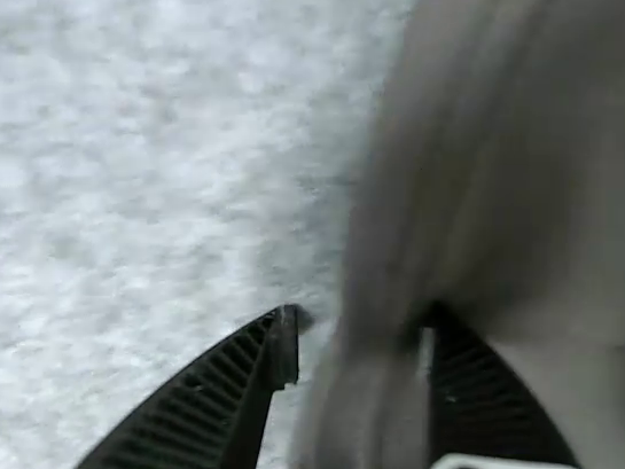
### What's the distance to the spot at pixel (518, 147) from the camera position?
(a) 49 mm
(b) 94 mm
b

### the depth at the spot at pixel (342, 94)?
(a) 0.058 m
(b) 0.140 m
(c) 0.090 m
c

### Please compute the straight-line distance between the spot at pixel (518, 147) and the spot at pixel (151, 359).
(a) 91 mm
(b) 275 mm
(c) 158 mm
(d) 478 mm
a

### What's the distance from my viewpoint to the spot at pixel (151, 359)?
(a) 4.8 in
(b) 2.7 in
a

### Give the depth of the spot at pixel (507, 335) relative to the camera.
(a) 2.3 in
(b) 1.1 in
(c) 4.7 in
c

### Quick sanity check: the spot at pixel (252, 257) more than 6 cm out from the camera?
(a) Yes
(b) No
a

